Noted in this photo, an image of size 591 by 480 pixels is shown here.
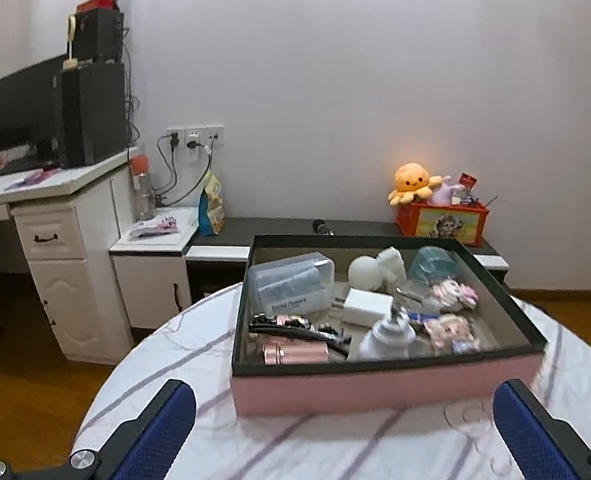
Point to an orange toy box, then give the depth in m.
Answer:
(441, 224), 1.296 m

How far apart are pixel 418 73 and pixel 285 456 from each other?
1.414 metres

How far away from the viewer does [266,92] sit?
1.337 meters

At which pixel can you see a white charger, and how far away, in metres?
(366,306), 0.370 metres

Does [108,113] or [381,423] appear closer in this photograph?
[381,423]

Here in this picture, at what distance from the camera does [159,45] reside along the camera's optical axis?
125.6 cm

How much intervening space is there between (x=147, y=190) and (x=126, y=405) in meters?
1.262

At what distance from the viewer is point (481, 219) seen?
127.5 cm

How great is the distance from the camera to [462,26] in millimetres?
1166

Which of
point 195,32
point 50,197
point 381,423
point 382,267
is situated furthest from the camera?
point 195,32

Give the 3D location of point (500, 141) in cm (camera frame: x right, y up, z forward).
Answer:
(87.3, 45.3, 135.3)

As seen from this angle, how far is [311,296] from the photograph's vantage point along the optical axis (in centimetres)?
36.5

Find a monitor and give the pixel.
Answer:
(28, 116)

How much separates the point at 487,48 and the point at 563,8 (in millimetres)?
512

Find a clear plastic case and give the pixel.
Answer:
[291, 283]

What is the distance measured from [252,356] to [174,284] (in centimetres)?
102.2

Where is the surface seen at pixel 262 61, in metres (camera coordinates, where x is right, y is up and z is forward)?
(-0.144, 0.696, 1.287)

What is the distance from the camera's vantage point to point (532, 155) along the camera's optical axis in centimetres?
135.8

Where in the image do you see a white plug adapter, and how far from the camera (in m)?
(388, 335), 0.301 m

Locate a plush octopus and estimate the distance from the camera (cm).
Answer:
[414,180], 128.0 cm

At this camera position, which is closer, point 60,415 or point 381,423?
point 381,423

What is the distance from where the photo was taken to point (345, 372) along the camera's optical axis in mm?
255

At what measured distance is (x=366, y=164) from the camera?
143.8 cm
